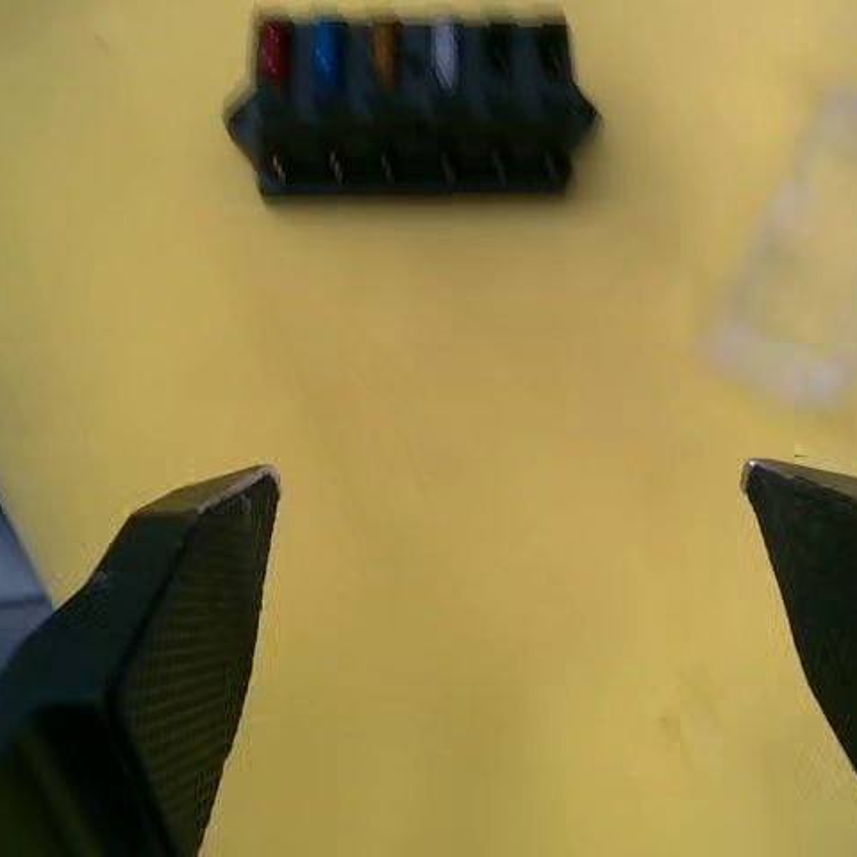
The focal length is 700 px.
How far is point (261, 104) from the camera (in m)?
0.184
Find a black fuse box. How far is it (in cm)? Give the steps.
Position in the image: (370, 106)
Endpoints: (231, 106), (591, 106)
Size in the image = 591 - 231 = 360 px
Actual size ≈ 10.0 cm
Distance from the camera = focal length · actual size / size in the image = 700 · 10.0 / 360 = 19.4 cm
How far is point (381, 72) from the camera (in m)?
0.187
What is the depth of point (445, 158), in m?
0.199
